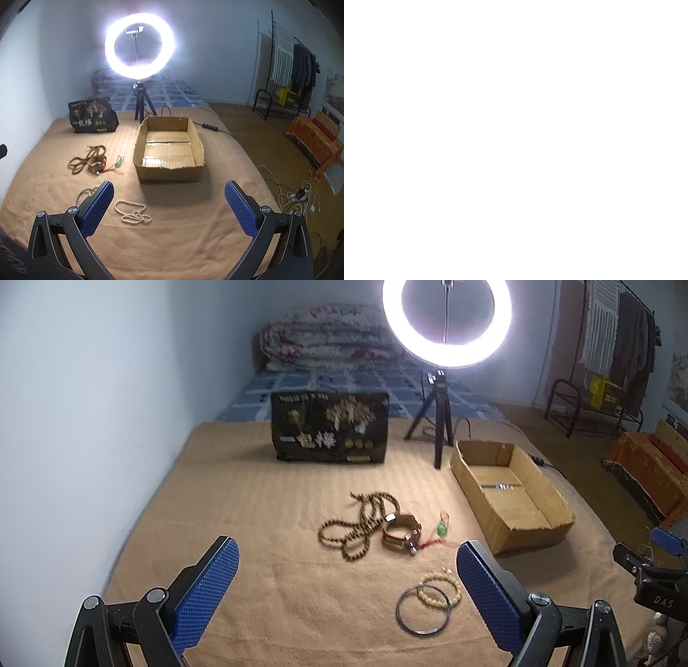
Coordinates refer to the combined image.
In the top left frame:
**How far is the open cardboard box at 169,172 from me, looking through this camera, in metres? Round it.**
About 0.29 metres.

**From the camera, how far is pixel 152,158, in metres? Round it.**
About 0.39 metres from the camera.

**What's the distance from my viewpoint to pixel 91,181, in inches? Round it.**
Roughly 12 inches from the viewpoint.

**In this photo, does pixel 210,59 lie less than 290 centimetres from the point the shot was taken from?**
Yes

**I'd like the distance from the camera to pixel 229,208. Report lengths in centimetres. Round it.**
I'd say 26 centimetres.

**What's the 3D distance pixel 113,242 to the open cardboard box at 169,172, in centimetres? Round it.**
20 centimetres

